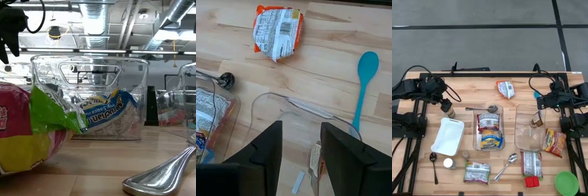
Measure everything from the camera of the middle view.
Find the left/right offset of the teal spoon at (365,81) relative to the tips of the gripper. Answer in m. right 0.140 meters
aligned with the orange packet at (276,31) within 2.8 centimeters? no
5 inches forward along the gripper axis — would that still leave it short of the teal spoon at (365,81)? yes
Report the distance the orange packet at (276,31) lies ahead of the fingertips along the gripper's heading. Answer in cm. about 30.1 centimeters
